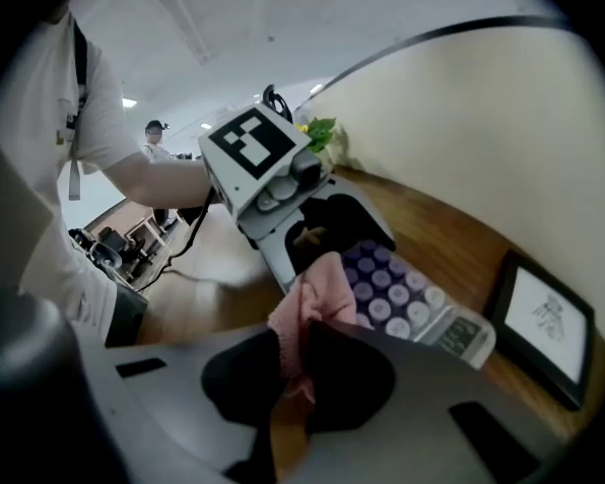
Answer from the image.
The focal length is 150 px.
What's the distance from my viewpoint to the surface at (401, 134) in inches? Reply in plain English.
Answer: Its depth is about 8.7 inches.
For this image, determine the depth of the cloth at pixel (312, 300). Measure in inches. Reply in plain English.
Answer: Looks like 4.3 inches.
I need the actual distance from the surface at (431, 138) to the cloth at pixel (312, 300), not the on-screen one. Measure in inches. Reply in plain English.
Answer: About 11.5 inches.
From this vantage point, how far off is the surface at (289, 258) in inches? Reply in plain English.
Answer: About 5.2 inches from the camera.
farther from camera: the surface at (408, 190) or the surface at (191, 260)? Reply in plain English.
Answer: I'd go with the surface at (191, 260).
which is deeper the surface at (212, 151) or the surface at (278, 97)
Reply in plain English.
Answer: The surface at (278, 97) is the farther one.
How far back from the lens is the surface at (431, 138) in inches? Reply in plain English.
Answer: The depth is 6.6 inches.
